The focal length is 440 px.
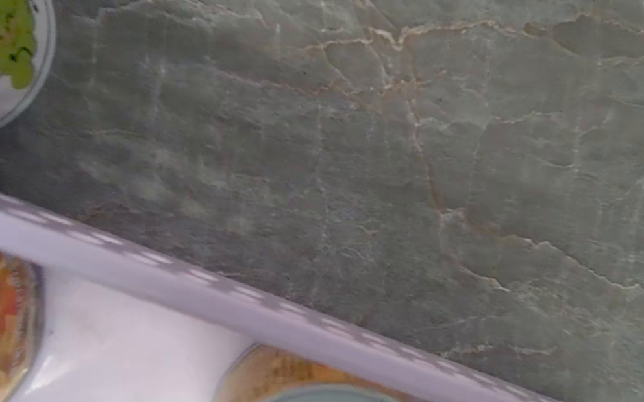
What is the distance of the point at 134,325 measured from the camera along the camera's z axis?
15.6 cm

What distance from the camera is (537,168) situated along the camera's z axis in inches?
6.88

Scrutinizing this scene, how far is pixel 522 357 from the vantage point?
0.556 ft

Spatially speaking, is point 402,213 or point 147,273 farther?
point 402,213

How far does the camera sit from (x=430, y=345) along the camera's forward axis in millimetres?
166

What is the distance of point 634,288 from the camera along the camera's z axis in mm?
176

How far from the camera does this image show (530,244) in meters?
0.173

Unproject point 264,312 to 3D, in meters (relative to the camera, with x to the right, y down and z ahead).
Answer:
(-0.011, 0.021, 0.086)

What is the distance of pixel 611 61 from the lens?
0.181 m

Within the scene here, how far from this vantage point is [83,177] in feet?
0.524

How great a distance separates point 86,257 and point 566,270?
17.3 cm

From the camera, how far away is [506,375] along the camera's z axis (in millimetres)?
168

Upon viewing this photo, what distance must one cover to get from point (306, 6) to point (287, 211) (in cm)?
7.0

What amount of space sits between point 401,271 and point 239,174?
7.0 centimetres

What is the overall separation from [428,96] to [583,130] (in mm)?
70

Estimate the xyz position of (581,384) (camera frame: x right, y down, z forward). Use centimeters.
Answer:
(11.3, 7.5, 17.1)

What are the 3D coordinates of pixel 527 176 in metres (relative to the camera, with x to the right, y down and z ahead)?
(0.086, -0.009, 0.174)

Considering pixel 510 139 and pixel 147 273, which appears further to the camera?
pixel 510 139

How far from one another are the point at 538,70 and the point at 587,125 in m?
0.030

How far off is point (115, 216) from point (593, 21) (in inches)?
7.92
